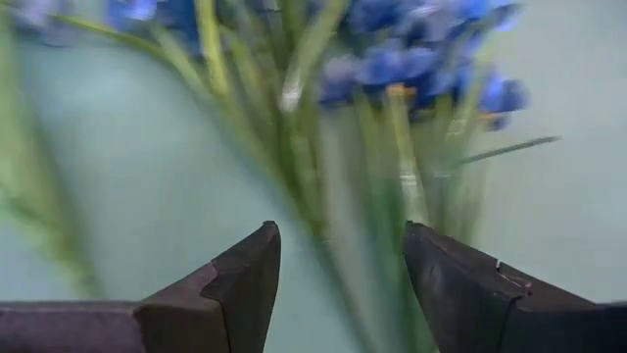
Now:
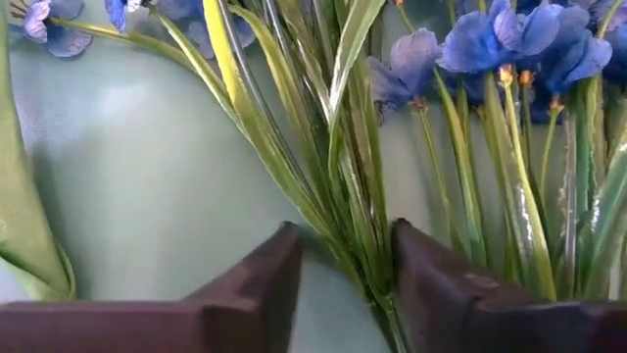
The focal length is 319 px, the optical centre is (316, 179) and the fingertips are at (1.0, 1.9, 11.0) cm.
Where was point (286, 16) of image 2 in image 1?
[254, 36]
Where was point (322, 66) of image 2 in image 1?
[280, 73]
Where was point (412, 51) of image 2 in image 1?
[340, 68]
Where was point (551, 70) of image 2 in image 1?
[423, 87]
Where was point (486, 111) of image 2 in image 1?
[384, 109]
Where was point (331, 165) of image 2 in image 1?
[288, 140]
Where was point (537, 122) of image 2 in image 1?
[416, 120]
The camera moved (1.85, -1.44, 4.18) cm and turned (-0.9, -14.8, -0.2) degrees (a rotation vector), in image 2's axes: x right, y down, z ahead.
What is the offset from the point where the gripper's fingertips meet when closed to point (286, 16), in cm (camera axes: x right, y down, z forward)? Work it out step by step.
In image 1: (254, 36)
Lens distortion: small
Without the rotation = (254, 36) rotated by (0.9, 14.8, 0.2) degrees = (338, 32)
Parallax in x = 338 - 286 = 52 px
Pixels from centre = 338 - 316 = 22 px
Depth = (focal length * move right - pixels from centre * move ahead) / parallax = (319 * 1.85 - 22 * 4.18) / 52 = (590.15 - 91.96) / 52 = 498.19 / 52 = 9.6 cm
Right of the camera = (x - centre x) * depth / focal length = (286 - 316) * 9.6 / 319 = -0.9 cm
Down from the camera = (y - centre y) * depth / focal length = (16 - 179) * 9.6 / 319 = -4.9 cm
From the fingertips = (right, down, depth) - fingertips = (-0.9, -4.9, 9.6) - (1.0, 1.9, 11.0) = (-1.9, -6.8, -1.4) cm
Between the fingers? no
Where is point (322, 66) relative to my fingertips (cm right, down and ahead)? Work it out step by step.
In image 1: (280, 73)
Lens distortion: small
Without the rotation = (280, 73) rotated by (0.9, 14.8, 0.2) degrees = (363, 67)
Parallax in x = 363 - 322 = 41 px
Pixels from centre = 363 - 316 = 47 px
Depth = (focal length * move right - pixels from centre * move ahead) / parallax = (319 * 1.85 - 47 * 4.18) / 41 = (590.15 - 196.46) / 41 = 393.69 / 41 = 9.6 cm
Right of the camera = (x - centre x) * depth / focal length = (322 - 316) * 9.6 / 319 = 0.2 cm
Down from the camera = (y - centre y) * depth / focal length = (66 - 179) * 9.6 / 319 = -3.4 cm
From the fingertips = (right, down, depth) - fingertips = (0.2, -3.4, 9.6) - (1.0, 1.9, 11.0) = (-0.8, -5.3, -1.4) cm
Between the fingers? no
